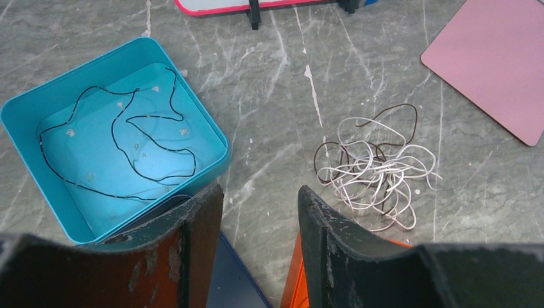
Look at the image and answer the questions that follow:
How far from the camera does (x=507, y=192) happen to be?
1.298ft

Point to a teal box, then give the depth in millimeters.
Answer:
(25,128), 316 millimeters

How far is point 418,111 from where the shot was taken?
1.356ft

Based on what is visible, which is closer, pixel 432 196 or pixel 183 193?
pixel 183 193

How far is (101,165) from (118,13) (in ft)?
0.745

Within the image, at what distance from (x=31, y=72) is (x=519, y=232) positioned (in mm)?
696

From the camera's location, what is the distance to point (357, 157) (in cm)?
38.2

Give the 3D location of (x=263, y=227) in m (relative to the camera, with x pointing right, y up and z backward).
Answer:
(-0.010, -0.089, -0.344)

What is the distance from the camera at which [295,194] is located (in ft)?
1.178

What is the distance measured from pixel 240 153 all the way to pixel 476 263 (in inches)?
13.35

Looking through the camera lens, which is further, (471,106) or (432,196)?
(471,106)

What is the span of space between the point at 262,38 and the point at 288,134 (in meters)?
0.155

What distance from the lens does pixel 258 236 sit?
340 millimetres

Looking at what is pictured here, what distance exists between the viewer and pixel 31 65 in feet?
1.189

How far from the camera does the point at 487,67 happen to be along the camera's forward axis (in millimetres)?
448

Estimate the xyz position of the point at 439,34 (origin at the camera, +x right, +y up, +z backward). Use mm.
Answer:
(279, 201, -455)

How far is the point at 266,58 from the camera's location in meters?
0.407
